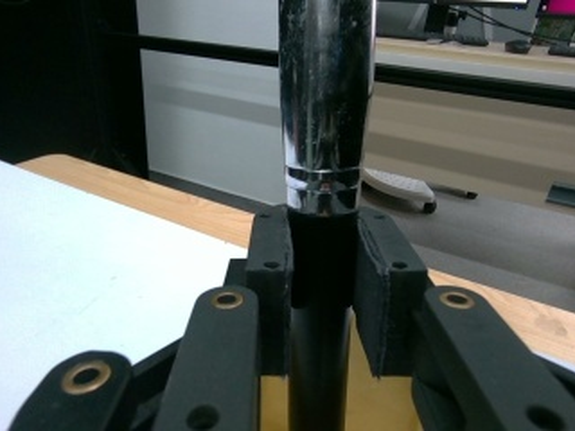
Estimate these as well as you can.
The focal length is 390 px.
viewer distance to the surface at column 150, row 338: 10.8 inches
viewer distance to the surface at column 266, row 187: 63.7 inches
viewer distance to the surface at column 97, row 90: 53.3 inches
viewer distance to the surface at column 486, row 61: 40.7 inches
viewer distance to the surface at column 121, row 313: 11.5 inches
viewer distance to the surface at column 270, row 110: 57.7 inches
